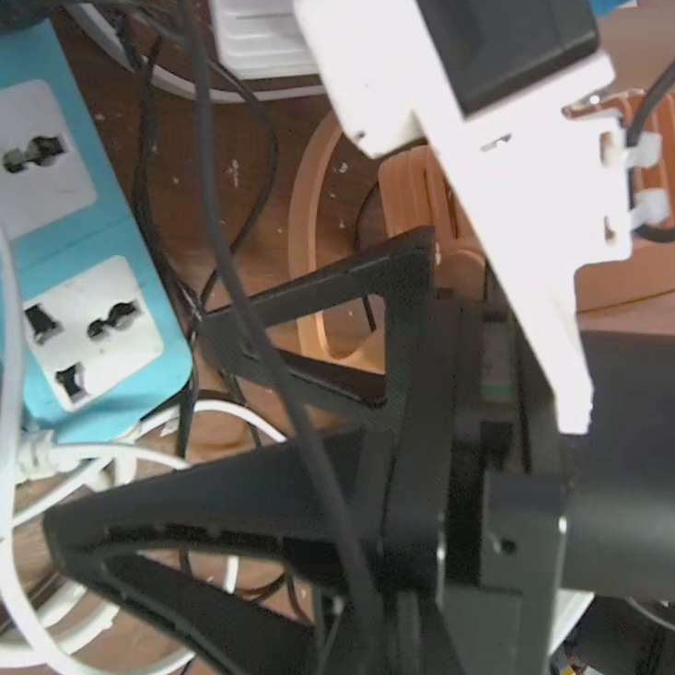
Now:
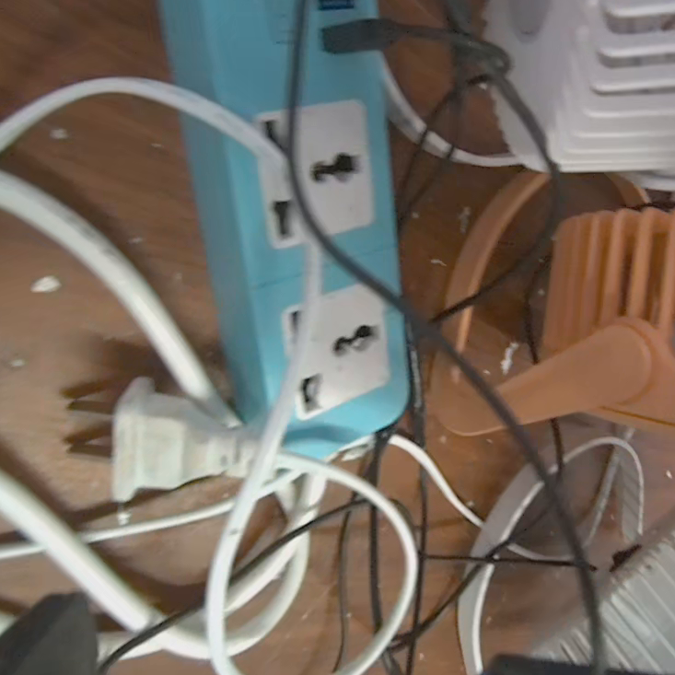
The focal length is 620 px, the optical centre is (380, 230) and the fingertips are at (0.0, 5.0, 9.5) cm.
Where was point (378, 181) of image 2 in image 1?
[90, 157]
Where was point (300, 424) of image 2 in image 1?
[72, 415]
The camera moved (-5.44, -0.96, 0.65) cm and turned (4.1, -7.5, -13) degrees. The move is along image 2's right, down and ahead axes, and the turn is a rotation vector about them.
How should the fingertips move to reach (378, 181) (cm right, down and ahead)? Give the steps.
Match in image 1: (90, 157)
Lens distortion: small
With the camera's turn undone = (90, 157) rotated by (-4.1, 7.5, 13) degrees = (202, 153)
Parallax in x = 202 - 378 = -176 px
Pixels from centre = 202 - 380 = -178 px
Depth = (focal length * move right - pixels from centre * move ahead) / parallax = (620 * (-5.44) - (-178) * 0.65) / (-176) = (-3372.8 - (-115.7)) / (-176) = -3257.1 / (-176) = 18.5 cm
Right of the camera = (x - centre x) * depth / focal length = (378 - 380) * 18.5 / 620 = -0.1 cm
Down from the camera = (y - centre y) * depth / focal length = (181 - 230) * 18.5 / 620 = -1.5 cm
Offset = (right, down, depth) - fingertips = (-0.1, -1.5, 18.5) - (0.0, 5.0, 9.5) = (-0.1, -6.5, 9.0) cm
Is that point where the fingertips would close? no
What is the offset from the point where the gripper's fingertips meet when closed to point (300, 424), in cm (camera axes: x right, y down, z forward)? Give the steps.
Match in image 1: (72, 415)
Lens distortion: small
With the camera's turn undone = (72, 415) rotated by (-4.1, 7.5, 13) degrees = (126, 389)
Parallax in x = 126 - 300 = -174 px
Pixels from centre = 126 - 380 = -254 px
Depth = (focal length * move right - pixels from centre * move ahead) / parallax = (620 * (-5.44) - (-254) * 0.65) / (-174) = (-3372.8 - (-165.1)) / (-174) = -3207.7 / (-174) = 18.4 cm
Right of the camera: about -2.4 cm
Down from the camera: about 5.4 cm
Offset = (right, down, depth) - fingertips = (-2.4, 5.4, 18.4) - (0.0, 5.0, 9.5) = (-2.4, 0.4, 8.9) cm
Is that point where the fingertips would close? no
